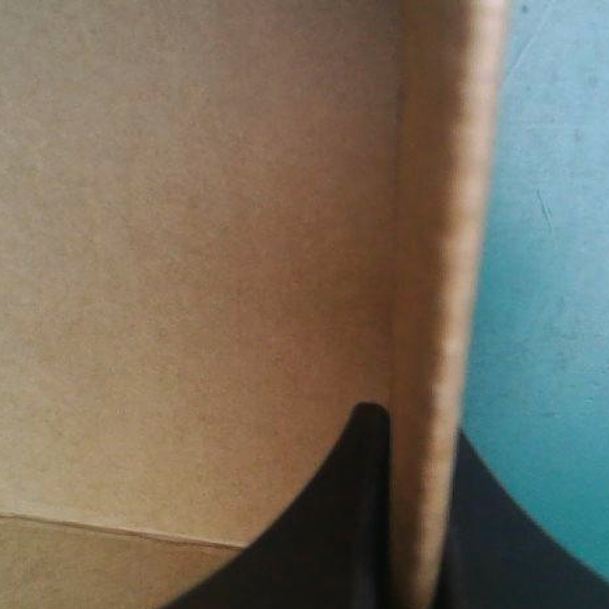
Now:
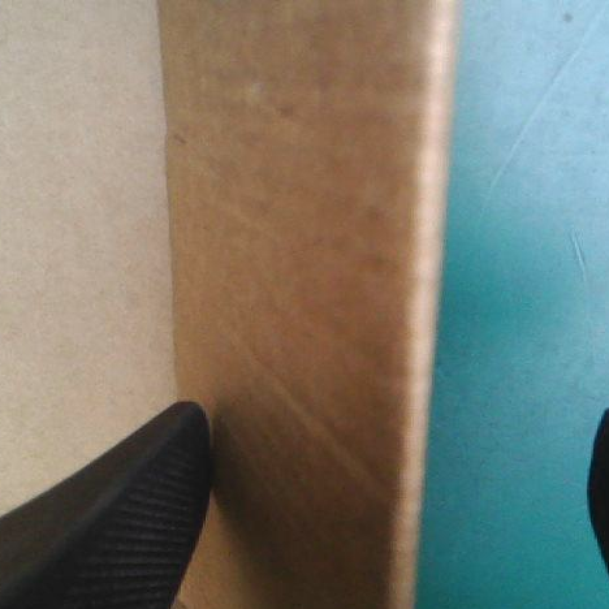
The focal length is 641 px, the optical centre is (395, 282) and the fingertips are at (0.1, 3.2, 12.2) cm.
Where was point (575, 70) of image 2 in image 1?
[533, 53]
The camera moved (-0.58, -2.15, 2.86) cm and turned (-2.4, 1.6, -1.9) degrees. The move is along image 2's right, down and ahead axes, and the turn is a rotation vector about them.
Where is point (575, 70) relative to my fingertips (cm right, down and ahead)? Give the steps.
Match in image 1: (533, 53)
Lens distortion: small
With the camera's turn undone = (533, 53) rotated by (2.4, -1.6, 1.9) degrees = (524, 28)
Parallax in x = 524 - 575 = -51 px
Pixels from centre = 524 - 395 = 129 px
Depth = (focal length × move right - pixels from centre × move ahead) / parallax = (641 × (-0.58) - 129 × 2.86) / (-51) = (-371.78 - 368.94) / (-51) = -740.72 / (-51) = 14.5 cm
Right of the camera = (x - centre x) × depth / focal length = (575 - 395) × 14.5 / 641 = 4.1 cm
Down from the camera = (y - centre y) × depth / focal length = (70 - 282) × 14.5 / 641 = -4.8 cm
Offset = (right, down, depth) - fingertips = (4.1, -4.8, 14.5) - (0.1, 3.2, 12.2) = (4.0, -8.0, 2.3) cm
Between the fingers? no
